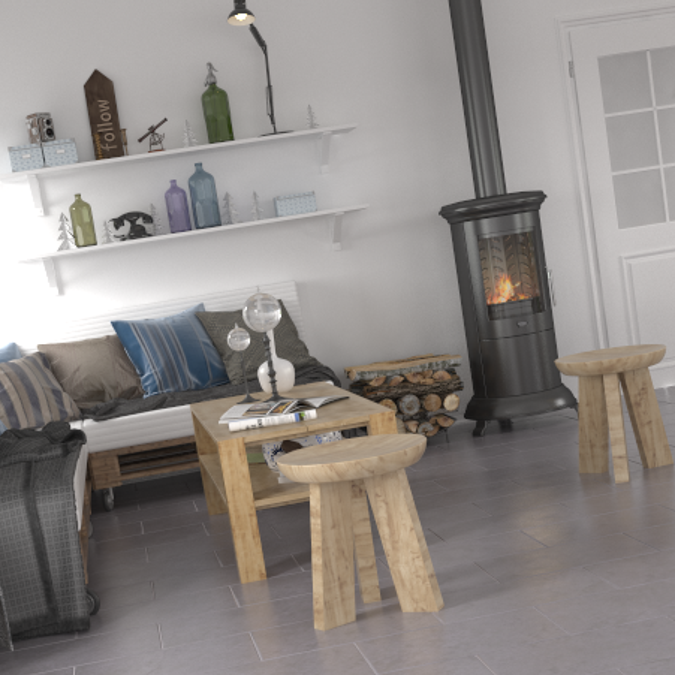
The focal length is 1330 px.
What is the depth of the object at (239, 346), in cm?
545.7
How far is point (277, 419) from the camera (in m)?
4.60
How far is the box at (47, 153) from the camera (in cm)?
671.6
